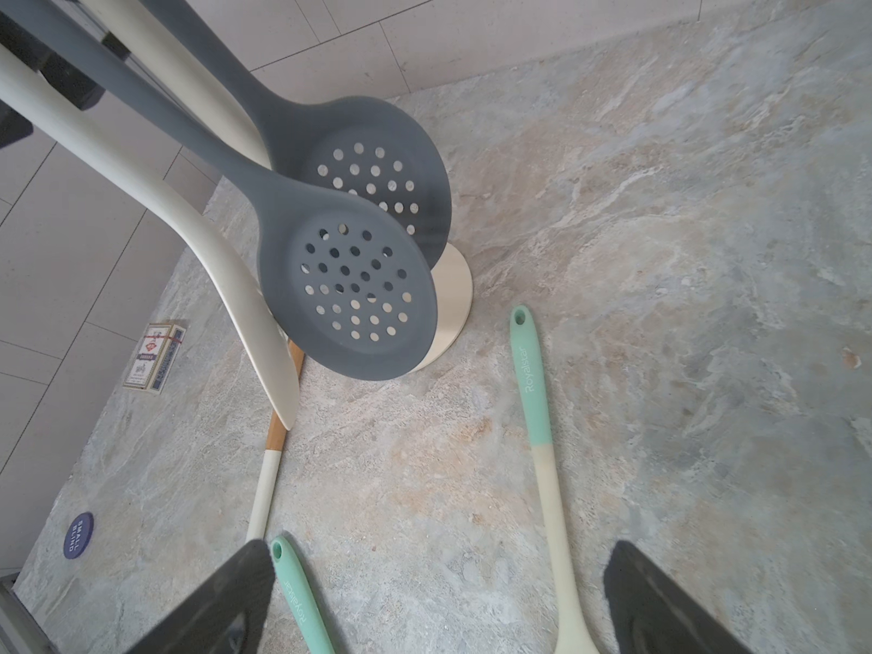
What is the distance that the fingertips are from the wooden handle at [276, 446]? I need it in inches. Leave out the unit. 12.2
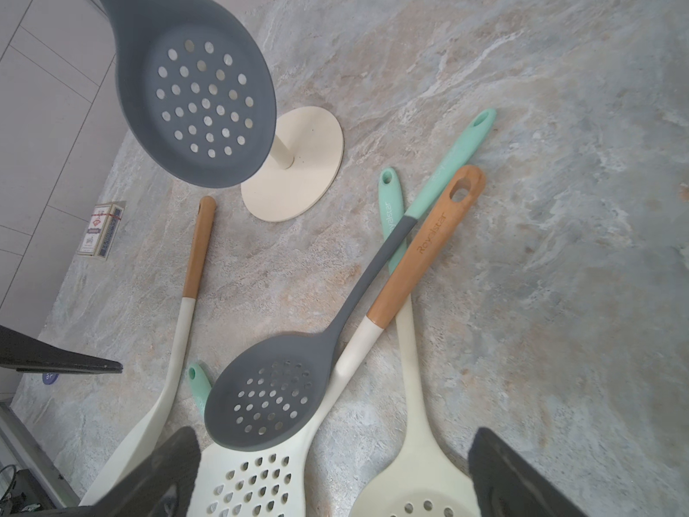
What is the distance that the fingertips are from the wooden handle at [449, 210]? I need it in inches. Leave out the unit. 6.5
